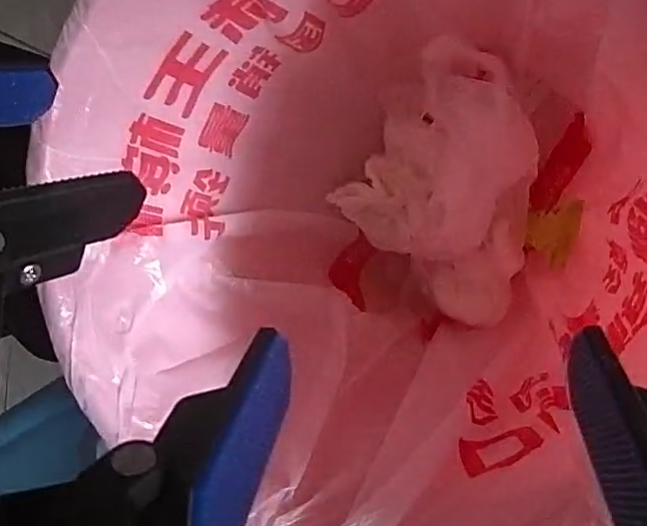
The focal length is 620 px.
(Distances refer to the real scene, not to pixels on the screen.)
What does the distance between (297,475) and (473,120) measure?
200 mm

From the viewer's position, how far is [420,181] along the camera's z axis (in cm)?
32.0

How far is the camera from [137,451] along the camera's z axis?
0.282ft

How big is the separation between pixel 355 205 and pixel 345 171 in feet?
0.072

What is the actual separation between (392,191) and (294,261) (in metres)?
0.071

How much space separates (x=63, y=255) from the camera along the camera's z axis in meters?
0.116

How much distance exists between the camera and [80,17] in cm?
20.2

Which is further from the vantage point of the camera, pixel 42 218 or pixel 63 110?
pixel 63 110

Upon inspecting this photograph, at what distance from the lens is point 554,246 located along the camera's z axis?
0.320 m

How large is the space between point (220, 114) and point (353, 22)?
7.8cm

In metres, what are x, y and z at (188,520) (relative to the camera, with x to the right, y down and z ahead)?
(-0.018, 0.034, 0.074)

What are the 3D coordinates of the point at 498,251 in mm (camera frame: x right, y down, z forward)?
(90, -5, 310)

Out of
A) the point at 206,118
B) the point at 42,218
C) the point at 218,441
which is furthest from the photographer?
the point at 206,118

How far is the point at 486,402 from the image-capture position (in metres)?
0.277

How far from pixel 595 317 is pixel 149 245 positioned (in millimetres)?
200

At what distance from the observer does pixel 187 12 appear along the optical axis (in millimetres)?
231

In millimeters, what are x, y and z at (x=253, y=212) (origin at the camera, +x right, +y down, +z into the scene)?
(-37, -26, 323)

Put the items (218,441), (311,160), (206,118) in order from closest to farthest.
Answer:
(218,441), (206,118), (311,160)

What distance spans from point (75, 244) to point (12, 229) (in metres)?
0.015

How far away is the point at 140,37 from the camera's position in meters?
0.225

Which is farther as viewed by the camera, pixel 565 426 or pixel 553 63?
pixel 553 63

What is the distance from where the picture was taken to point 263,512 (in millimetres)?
216

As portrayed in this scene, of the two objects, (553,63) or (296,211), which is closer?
(553,63)
